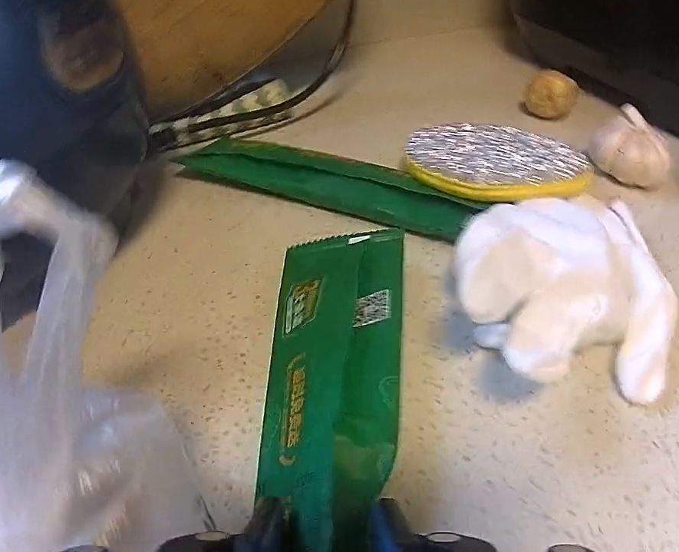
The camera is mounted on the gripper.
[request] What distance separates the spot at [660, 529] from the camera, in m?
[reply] 0.156 metres
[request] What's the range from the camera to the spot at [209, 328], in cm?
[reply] 24.8 centimetres
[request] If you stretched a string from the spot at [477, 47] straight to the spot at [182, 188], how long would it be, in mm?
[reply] 350 millimetres
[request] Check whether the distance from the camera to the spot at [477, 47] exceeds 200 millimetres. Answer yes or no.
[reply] yes
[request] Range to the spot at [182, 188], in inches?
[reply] 13.8 inches
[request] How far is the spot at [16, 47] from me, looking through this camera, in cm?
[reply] 19.5 centimetres
